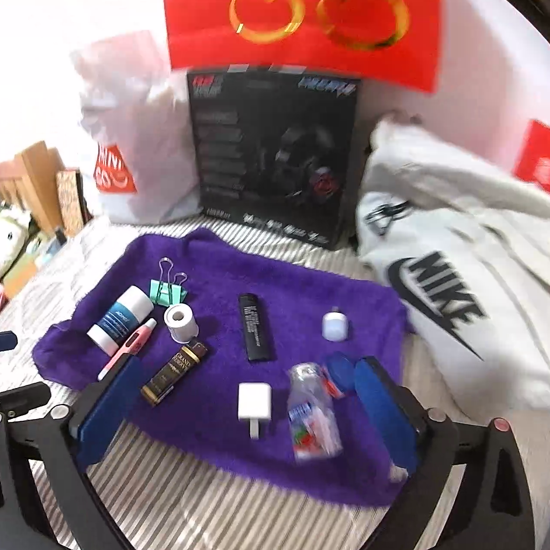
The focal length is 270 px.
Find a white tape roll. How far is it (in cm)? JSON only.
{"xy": [181, 321], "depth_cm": 24.5}
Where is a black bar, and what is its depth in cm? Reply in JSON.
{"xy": [254, 328], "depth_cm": 26.0}
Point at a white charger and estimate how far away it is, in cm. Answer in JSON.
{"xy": [254, 401], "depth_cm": 19.4}
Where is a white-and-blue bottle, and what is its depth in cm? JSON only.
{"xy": [120, 319], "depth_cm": 24.6}
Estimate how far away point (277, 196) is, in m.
0.334
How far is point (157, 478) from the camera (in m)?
0.171
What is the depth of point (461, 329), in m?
0.180
